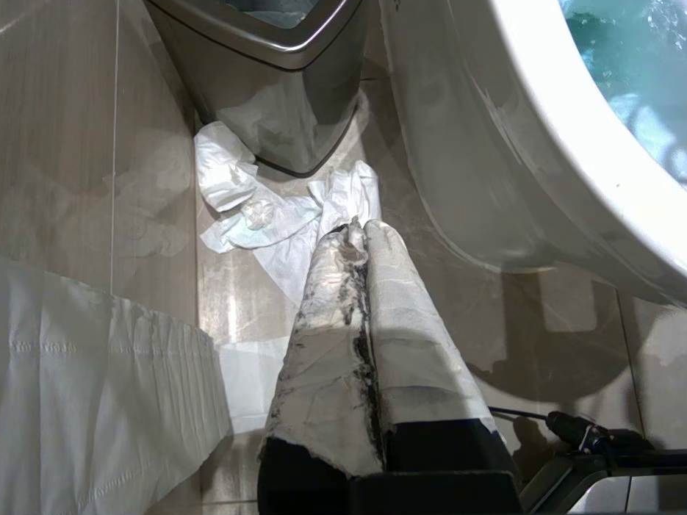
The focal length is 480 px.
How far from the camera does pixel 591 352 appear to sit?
2.248 feet

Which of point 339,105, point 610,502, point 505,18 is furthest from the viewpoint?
point 339,105

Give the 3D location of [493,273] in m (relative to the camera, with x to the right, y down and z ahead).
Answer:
(0.217, 0.023, 0.707)

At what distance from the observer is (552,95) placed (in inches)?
12.25

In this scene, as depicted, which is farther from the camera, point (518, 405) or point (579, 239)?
point (518, 405)

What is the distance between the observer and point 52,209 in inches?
12.58

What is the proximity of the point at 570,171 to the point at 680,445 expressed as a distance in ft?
1.84

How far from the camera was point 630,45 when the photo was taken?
0.52 meters

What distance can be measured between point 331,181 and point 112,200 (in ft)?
1.17

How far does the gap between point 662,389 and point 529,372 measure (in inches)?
7.14

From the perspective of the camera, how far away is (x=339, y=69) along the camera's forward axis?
0.57 metres

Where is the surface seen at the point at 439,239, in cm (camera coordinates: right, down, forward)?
(14.1, -2.6, 71.8)

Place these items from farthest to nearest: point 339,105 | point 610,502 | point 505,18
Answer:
1. point 339,105
2. point 610,502
3. point 505,18

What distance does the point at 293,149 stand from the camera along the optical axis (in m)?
0.66

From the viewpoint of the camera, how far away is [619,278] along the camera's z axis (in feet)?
1.11

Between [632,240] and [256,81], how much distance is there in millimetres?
394

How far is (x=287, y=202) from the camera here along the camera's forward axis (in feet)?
2.36

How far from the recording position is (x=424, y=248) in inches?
28.18

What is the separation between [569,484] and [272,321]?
0.41m

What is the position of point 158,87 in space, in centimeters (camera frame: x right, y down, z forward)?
(-23.5, -21.6, 59.7)

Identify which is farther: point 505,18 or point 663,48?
point 663,48

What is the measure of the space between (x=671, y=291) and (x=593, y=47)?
13.88 inches

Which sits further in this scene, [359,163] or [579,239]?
[359,163]
